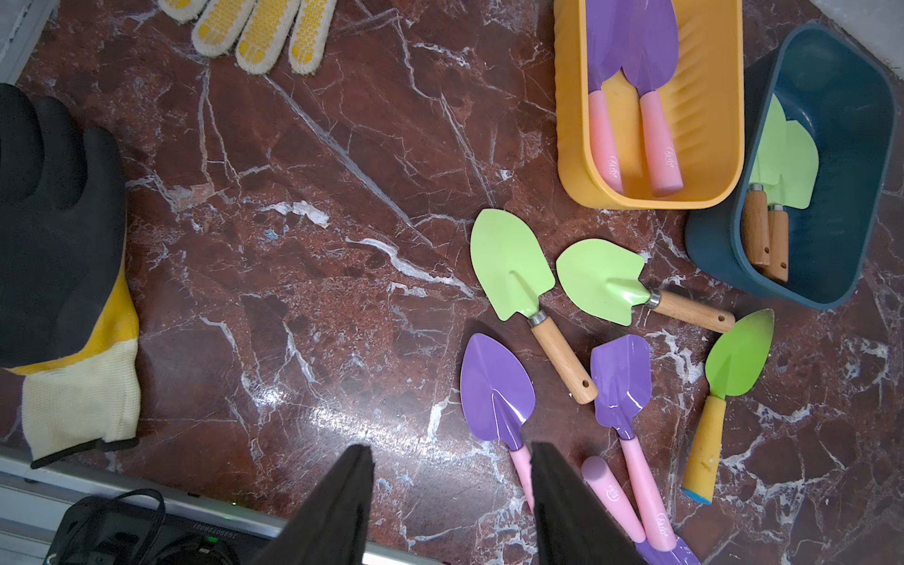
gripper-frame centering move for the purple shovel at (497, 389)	Right by 45 mm, then down by 135 mm
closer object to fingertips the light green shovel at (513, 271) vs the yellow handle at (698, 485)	The light green shovel
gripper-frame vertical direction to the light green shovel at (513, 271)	Down
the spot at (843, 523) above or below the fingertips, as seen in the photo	Below
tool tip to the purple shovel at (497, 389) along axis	163 mm
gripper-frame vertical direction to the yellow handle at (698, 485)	Down
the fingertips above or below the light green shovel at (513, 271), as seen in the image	Below
